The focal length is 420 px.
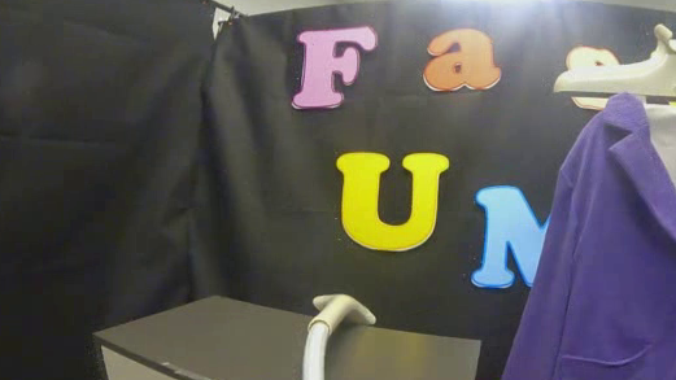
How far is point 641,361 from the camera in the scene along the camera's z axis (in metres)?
0.401

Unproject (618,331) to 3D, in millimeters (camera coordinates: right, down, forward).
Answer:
(355, 201, 426)

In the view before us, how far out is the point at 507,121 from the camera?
1082mm

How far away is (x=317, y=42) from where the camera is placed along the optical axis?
128.3cm

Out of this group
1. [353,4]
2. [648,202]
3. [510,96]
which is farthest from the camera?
[353,4]

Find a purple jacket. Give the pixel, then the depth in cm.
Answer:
[666, 292], 40.2 cm

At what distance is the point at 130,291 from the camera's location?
3.485 ft

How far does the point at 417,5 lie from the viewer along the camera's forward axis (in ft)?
3.982

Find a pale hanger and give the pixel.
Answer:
[668,78]

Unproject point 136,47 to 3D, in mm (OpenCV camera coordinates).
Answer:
(-601, -493, 1104)

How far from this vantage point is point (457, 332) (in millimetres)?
1039

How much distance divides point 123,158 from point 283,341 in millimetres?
791

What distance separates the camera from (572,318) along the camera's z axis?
46.1 centimetres

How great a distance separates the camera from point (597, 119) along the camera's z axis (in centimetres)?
49.4

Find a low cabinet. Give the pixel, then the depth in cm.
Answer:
[243,344], 58.2 cm

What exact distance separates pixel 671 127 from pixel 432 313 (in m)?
0.814

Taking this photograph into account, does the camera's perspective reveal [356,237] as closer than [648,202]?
No

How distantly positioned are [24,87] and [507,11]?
135.6cm

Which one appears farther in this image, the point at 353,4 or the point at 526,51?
the point at 353,4

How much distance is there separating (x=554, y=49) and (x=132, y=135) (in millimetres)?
1240
